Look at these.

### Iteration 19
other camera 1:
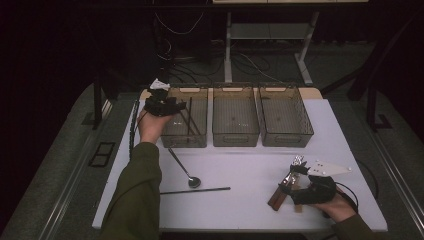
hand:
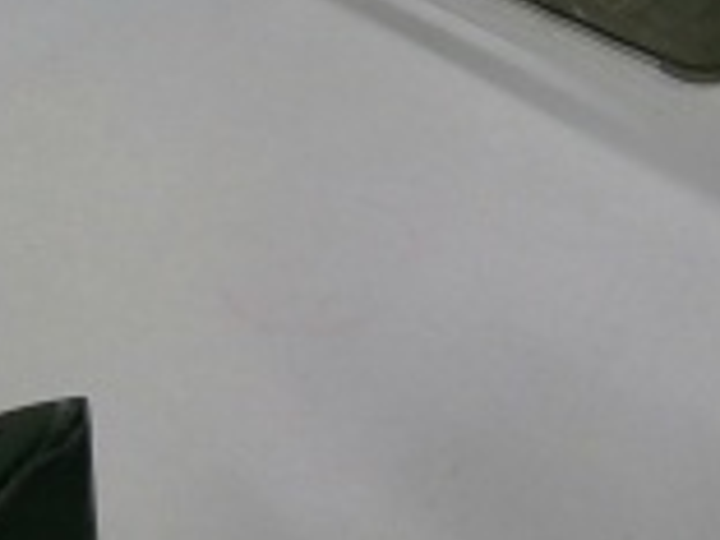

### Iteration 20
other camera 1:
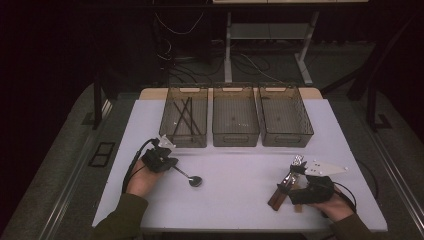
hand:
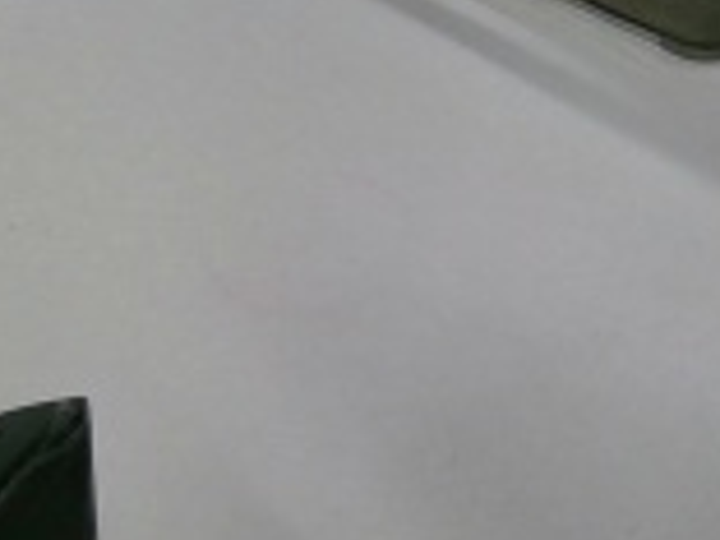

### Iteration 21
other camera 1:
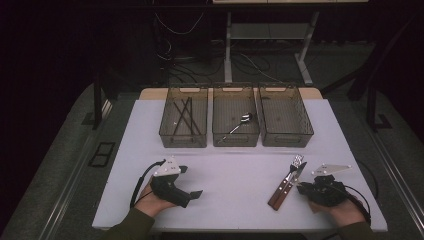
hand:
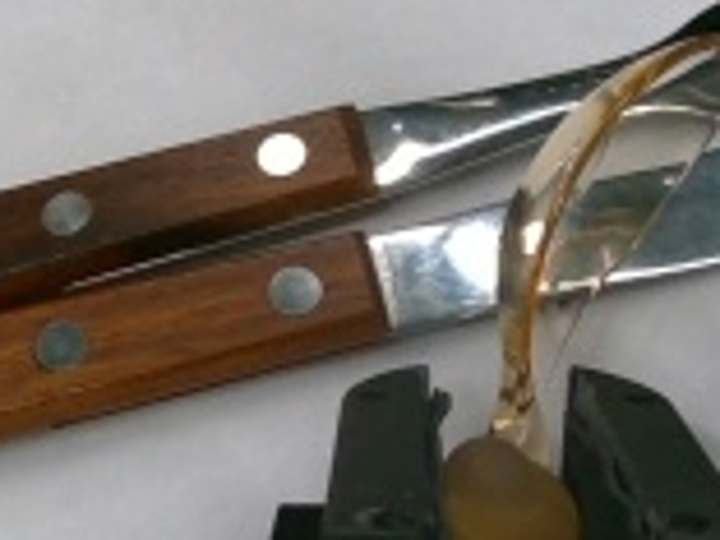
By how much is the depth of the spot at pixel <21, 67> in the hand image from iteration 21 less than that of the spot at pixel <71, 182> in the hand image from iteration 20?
2.7 inches
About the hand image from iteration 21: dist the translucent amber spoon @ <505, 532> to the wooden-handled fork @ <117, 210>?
2.5 inches
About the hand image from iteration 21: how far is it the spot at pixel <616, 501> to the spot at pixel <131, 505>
2.4 inches
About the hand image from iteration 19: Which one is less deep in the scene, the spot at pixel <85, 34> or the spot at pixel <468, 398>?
the spot at pixel <468, 398>
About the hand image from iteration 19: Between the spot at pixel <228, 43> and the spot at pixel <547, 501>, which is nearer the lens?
the spot at pixel <547, 501>
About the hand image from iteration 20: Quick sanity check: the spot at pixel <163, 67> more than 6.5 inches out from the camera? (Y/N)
Y
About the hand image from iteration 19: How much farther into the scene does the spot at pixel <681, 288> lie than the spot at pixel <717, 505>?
1.3 inches
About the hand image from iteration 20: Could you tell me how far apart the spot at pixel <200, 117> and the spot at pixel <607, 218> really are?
3.6 inches
